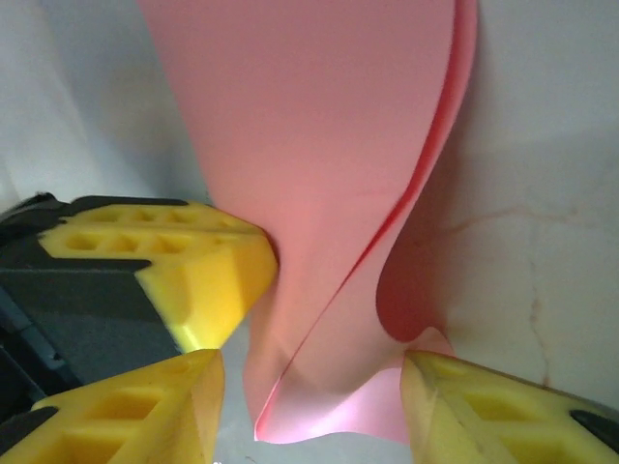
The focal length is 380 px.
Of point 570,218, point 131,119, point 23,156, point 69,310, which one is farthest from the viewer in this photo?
point 23,156

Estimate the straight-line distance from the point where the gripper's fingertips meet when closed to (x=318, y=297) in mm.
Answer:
23

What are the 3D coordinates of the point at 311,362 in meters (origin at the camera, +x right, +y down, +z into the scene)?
(0.001, 0.042, 0.121)

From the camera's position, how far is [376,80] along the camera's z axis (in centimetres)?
7.6

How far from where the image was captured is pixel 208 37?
109mm

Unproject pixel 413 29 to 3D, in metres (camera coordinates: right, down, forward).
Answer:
(0.019, -0.036, 0.067)

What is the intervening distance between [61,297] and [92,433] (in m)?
0.049

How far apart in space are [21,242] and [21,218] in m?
0.015

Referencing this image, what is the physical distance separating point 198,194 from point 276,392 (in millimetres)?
80

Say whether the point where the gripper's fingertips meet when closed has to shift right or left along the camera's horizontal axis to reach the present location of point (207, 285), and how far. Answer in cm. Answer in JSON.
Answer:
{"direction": "left", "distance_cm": 2.9}

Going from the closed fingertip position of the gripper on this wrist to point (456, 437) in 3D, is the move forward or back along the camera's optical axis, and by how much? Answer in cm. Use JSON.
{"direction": "back", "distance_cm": 3.3}

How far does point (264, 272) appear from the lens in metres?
0.117

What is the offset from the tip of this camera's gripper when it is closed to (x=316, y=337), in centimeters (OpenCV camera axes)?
(0.1, -0.1, 2.3)

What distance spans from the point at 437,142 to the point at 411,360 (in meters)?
0.048

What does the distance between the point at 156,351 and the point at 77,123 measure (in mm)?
182

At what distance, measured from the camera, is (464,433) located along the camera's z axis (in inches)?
2.30

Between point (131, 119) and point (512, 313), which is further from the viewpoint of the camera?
point (131, 119)

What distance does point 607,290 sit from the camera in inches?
2.36

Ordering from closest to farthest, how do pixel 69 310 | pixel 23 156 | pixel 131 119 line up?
pixel 69 310 → pixel 131 119 → pixel 23 156

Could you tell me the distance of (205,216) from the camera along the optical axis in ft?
0.419

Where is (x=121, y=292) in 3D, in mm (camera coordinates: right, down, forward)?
(-47, 15, 95)

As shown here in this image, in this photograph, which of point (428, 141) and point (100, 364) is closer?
point (428, 141)

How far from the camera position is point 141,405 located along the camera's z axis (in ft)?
0.240

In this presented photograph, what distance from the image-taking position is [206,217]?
0.127 meters

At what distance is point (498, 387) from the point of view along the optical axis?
72 mm

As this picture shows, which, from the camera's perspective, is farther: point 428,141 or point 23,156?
point 23,156
